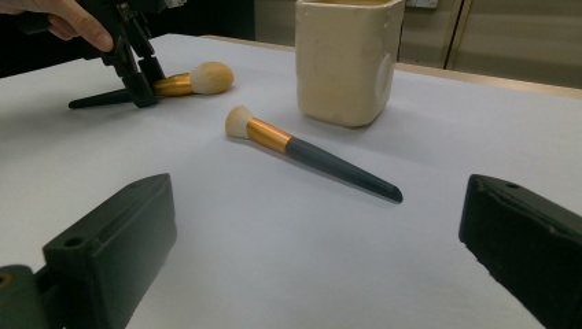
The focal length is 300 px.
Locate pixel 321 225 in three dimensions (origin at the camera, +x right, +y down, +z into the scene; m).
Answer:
(0.020, 0.040, 0.193)

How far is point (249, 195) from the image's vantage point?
0.219 metres

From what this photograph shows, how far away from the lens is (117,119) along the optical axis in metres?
0.325

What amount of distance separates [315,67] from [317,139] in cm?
6.4

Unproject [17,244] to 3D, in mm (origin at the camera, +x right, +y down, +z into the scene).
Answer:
(-175, 52, 190)

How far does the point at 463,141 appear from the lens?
0.870ft

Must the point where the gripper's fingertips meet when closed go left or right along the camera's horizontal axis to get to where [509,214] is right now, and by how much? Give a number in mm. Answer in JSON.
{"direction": "right", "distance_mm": 46}

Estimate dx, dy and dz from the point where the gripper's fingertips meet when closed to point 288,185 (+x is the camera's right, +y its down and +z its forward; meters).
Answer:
(-0.010, 0.010, 0.114)

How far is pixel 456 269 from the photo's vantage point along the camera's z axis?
16.3 centimetres

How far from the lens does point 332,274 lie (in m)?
0.164

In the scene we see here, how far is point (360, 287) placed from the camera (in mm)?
157

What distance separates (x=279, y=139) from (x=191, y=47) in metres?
0.403

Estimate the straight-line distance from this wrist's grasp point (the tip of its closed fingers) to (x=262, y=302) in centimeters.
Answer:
8.0

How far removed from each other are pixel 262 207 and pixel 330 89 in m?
0.129

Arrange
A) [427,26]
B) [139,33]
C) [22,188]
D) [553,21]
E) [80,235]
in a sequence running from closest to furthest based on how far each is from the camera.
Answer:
[80,235] < [22,188] < [139,33] < [553,21] < [427,26]

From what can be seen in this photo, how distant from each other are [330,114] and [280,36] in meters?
1.587

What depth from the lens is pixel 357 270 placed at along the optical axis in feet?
0.543

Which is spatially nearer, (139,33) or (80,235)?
(80,235)

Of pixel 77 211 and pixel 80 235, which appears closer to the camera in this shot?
pixel 80 235

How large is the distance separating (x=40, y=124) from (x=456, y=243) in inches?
16.18

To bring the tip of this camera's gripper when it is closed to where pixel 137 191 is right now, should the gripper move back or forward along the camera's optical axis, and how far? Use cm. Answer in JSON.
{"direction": "back", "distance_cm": 3.6}

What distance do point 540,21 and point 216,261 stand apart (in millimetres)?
1498

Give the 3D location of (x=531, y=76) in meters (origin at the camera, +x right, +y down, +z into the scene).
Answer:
(0.994, -0.363, 1.219)

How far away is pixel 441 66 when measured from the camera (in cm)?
138.8

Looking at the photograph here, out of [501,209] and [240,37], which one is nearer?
[501,209]

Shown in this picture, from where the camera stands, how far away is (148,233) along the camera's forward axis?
74 millimetres

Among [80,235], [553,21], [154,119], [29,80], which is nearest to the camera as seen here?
[80,235]
